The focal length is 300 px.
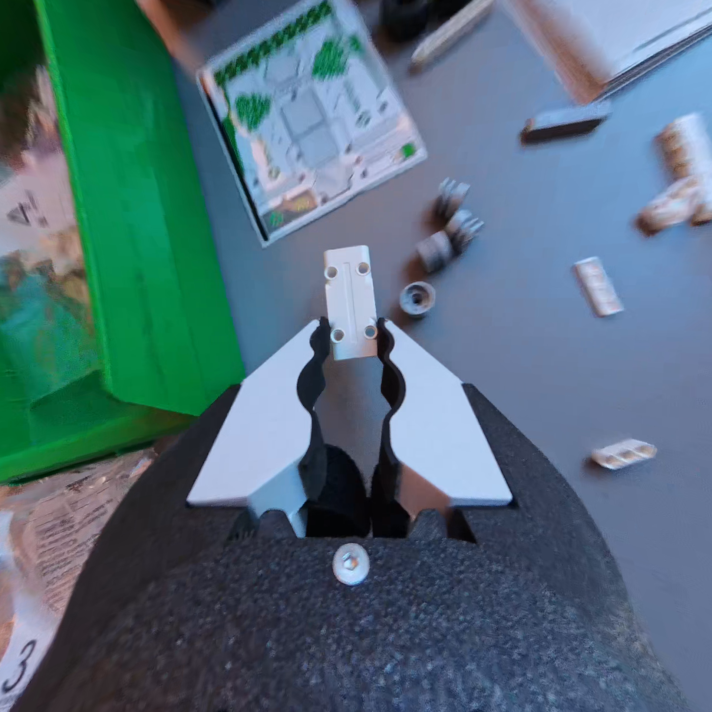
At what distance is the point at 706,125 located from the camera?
15.5cm

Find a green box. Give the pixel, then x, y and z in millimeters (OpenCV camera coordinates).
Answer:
(135, 211), at (-98, -64, 132)

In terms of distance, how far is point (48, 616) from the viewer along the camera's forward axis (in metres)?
0.160

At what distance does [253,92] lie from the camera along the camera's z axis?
21.0 cm

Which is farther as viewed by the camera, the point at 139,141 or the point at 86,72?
the point at 139,141

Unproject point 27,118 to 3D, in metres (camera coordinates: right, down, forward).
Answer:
(-0.218, -0.157, 0.198)

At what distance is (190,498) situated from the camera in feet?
0.207

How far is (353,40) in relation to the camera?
0.645ft

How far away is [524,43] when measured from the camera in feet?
0.574

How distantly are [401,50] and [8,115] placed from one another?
26.5 centimetres

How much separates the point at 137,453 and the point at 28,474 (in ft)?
0.235

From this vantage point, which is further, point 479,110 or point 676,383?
point 479,110

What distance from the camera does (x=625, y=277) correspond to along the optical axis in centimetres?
15.9

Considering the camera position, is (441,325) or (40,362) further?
(40,362)

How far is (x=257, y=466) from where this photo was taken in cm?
7.0

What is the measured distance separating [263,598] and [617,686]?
49 mm

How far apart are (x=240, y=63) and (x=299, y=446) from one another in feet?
0.912

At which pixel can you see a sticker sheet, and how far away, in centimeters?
(308, 127), 20.0 centimeters

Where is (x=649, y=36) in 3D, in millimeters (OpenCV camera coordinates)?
(152, -166, 155)
